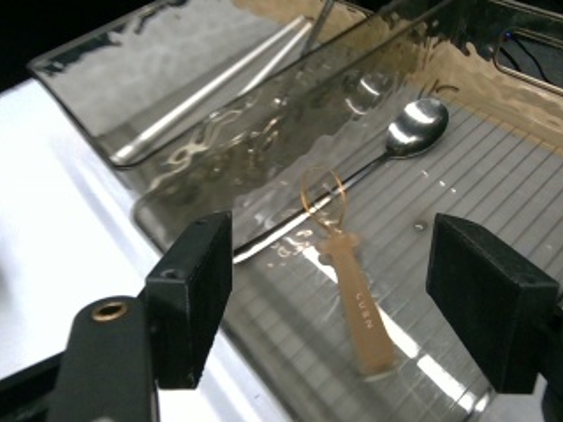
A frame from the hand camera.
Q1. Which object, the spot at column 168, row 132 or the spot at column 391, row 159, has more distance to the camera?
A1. spot at column 168, row 132

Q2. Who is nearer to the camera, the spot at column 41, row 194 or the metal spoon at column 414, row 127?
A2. metal spoon at column 414, row 127

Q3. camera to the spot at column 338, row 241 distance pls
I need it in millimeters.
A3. 237

